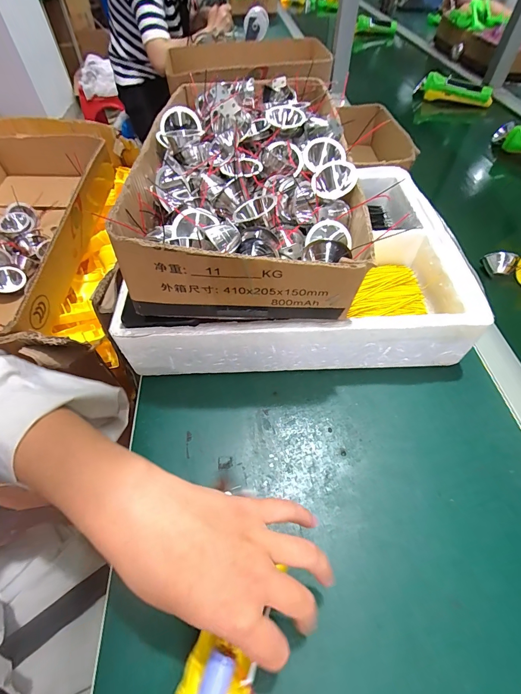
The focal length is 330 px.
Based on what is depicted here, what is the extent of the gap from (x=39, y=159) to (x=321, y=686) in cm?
80.2

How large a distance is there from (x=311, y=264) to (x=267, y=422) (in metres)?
0.176

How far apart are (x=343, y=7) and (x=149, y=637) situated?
3.558 feet

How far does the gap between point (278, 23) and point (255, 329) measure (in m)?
1.596

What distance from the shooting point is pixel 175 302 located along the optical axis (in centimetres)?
29.9

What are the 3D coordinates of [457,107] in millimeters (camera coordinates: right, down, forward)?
(494, -603, 825)

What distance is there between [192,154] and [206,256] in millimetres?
185

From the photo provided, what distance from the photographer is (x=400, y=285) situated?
40.2 cm

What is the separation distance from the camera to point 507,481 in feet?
0.999

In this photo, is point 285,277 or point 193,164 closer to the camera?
point 285,277

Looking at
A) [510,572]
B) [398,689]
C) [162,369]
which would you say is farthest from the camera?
[162,369]

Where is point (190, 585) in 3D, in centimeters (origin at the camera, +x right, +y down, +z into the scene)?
(-3.8, 13.0, 18.0)

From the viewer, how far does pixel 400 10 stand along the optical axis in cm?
141.6

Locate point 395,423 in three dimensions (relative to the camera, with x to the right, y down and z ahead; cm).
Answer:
(14.2, 8.0, 34.6)

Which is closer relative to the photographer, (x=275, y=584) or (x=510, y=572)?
(x=275, y=584)

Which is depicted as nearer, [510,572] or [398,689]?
[398,689]

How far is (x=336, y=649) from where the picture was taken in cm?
24.5

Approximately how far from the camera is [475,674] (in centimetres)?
23.3

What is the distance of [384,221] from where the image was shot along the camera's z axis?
496mm

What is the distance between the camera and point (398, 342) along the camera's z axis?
1.119 feet

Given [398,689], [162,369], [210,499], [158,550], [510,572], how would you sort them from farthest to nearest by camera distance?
[162,369], [510,572], [398,689], [210,499], [158,550]

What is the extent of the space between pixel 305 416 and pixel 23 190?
677mm

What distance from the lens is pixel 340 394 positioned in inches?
14.52
